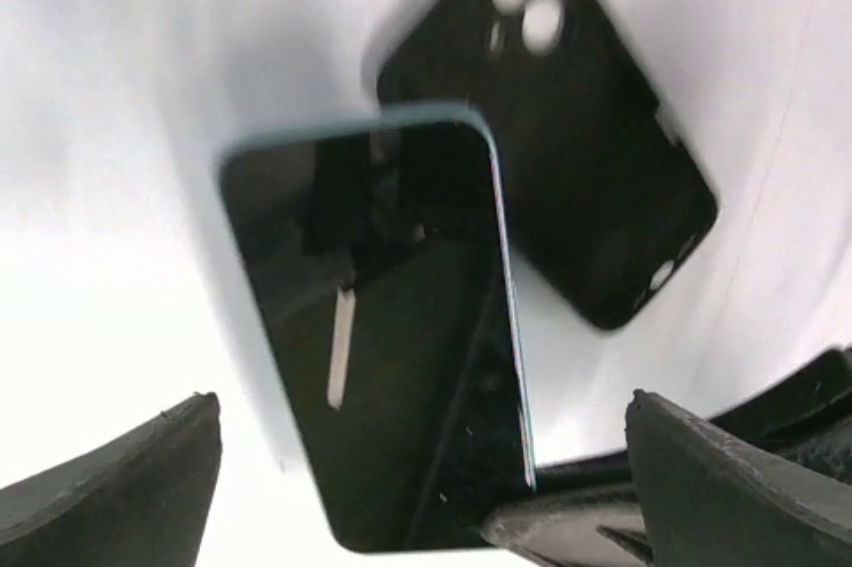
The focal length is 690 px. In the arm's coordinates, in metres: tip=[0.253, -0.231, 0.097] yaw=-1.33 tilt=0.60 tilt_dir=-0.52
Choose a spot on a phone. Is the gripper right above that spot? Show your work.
Phone: at (368, 225)
Spot straight below the gripper: (343, 318)
Gap right in the picture ≈ 0.008 m
Gap up in the picture ≈ 0.027 m
Picture right, in the arm's axes = (cos(yaw), sin(yaw)) = (cos(-1.33), sin(-1.33)) = (0.238, -0.971)
Picture up, in the arm's axes = (-sin(yaw), cos(yaw)) = (0.971, 0.238)
Move = gap right × picture right + gap up × picture up = 0.008 × (0.238, -0.971) + 0.027 × (0.971, 0.238) = (0.028, -0.001) m
Target = tip + move = (0.253, -0.231) + (0.028, -0.001) = (0.281, -0.232) m
Length of the move = √(0.028² + (-0.001)²) = 0.028 m
Lined up (within 0.02 m)? 0.028 ≥ 0.02, so no
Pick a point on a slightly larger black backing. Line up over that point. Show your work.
Slightly larger black backing: at (612, 204)
Spot straight below the gripper: (343, 318)
Gap right in the picture ≈ 0.123 m
Gap up in the picture ≈ 0.007 m
Picture right, in the arm's axes = (cos(yaw), sin(yaw)) = (cos(-1.33), sin(-1.33)) = (0.238, -0.971)
Picture up, in the arm's axes = (-sin(yaw), cos(yaw)) = (0.971, 0.238)
Move = gap right × picture right + gap up × picture up = 0.123 × (0.238, -0.971) + 0.007 × (0.971, 0.238) = (0.036, -0.118) m
Target = tip + move = (0.253, -0.231) + (0.036, -0.118) = (0.289, -0.349) m
Length of the move = √(0.036² + (-0.118)²) = 0.123 m
Lined up before the move (within 0.02 m)? 0.123 ≥ 0.02, so no
